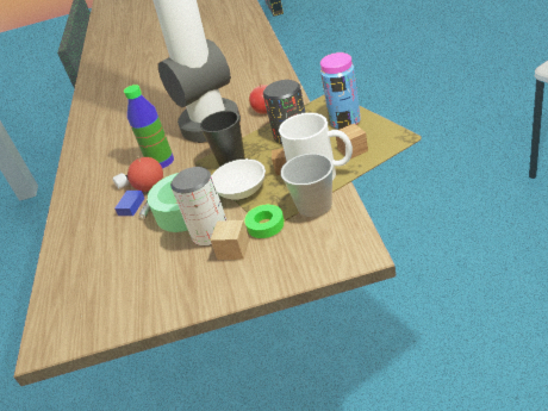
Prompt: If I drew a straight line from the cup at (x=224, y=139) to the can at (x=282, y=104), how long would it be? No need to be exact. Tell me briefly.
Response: Roughly 5 inches.

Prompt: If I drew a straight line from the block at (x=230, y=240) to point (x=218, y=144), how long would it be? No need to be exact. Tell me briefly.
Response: Roughly 10 inches.

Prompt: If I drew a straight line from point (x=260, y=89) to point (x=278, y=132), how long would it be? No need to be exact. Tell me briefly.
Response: Roughly 6 inches.

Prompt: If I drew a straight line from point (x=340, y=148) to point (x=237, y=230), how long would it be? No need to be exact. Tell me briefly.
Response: Roughly 11 inches.

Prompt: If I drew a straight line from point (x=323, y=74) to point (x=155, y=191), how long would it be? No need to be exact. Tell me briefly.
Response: Roughly 15 inches.

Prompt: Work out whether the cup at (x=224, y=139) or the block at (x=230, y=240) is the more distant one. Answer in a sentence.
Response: The cup sits farther back.

